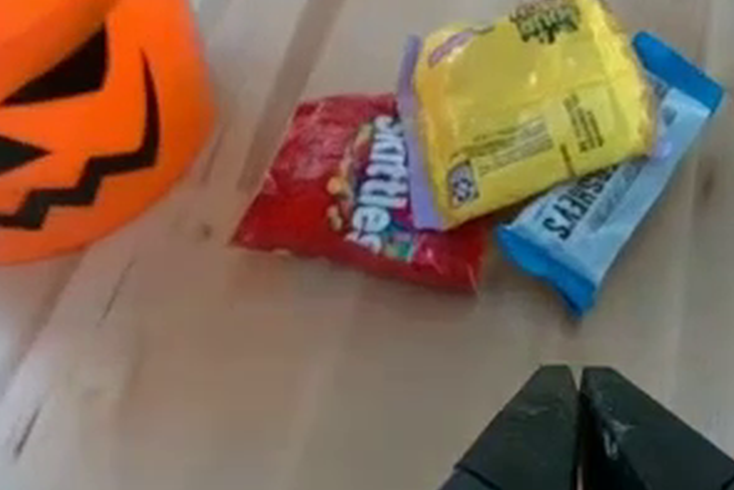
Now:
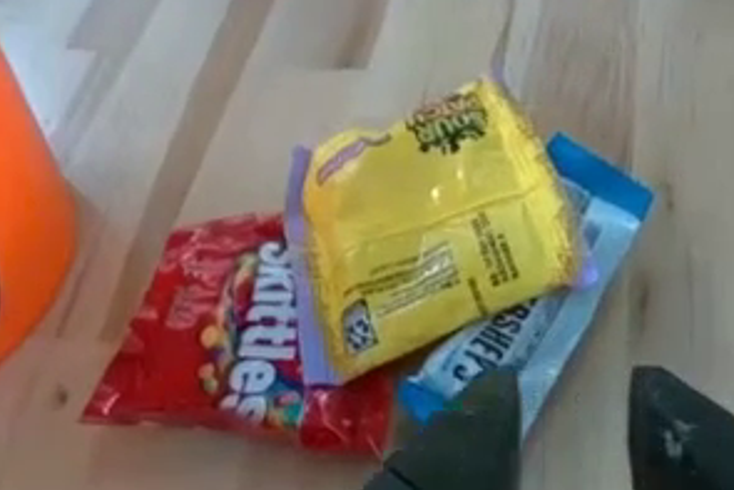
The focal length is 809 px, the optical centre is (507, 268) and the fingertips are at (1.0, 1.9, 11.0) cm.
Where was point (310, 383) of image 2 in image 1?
[419, 227]
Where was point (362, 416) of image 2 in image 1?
[462, 257]
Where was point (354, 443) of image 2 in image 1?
[454, 280]
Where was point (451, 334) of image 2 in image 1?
[543, 192]
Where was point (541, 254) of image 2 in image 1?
[624, 128]
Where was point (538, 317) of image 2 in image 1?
[618, 181]
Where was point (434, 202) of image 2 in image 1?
[531, 83]
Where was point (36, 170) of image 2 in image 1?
[191, 40]
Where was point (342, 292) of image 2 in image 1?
[448, 155]
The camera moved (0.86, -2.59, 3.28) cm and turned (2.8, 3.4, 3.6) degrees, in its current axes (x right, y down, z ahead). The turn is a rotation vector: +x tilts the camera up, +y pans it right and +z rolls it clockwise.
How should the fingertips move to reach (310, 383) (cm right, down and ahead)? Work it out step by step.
Match in image 1: (419, 227)
Lens distortion: small
With the camera's turn undone = (419, 227) rotated by (-2.8, -3.4, -3.6) degrees = (369, 274)
Shift in y = 274 − 383 = -109 px
Pixels from centre = 274 − 268 = 6 px
Depth = (focal length × move down − pixels from centre × move ahead) / shift = (809 × (-2.59) − 6 × 3.28) / (-109) = (-2095.31 − 19.68) / (-109) = -2114.99 / (-109) = 19.4 cm
Right of the camera = (x − centre x) × depth / focal length = (310 − 507) × 19.4 / 809 = -4.7 cm
Down from the camera = (y − centre y) × depth / focal length = (383 − 268) × 19.4 / 809 = 2.8 cm
Offset = (right, down, depth) − fingertips = (-4.7, 2.8, 19.4) − (1.0, 1.9, 11.0) = (-5.7, 0.9, 8.4) cm
Between the fingers? no
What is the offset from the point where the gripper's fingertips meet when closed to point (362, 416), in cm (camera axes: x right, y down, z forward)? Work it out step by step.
Match in image 1: (462, 257)
Lens distortion: small
With the camera's turn undone = (462, 257) rotated by (-2.8, -3.4, -3.6) degrees = (414, 301)
Shift in y = 301 − 416 = -115 px
Pixels from centre = 301 − 268 = 33 px
Depth = (focal length × move down − pixels from centre × move ahead) / shift = (809 × (-2.59) − 33 × 3.28) / (-115) = (-2095.31 − 108.24) / (-115) = -2203.55 / (-115) = 19.2 cm
Right of the camera = (x − centre x) × depth / focal length = (362 − 507) × 19.2 / 809 = -3.4 cm
Down from the camera = (y − centre y) × depth / focal length = (416 − 268) × 19.2 / 809 = 3.5 cm
Offset = (right, down, depth) − fingertips = (-3.4, 3.5, 19.2) − (1.0, 1.9, 11.0) = (-4.4, 1.6, 8.2) cm
Between the fingers? no
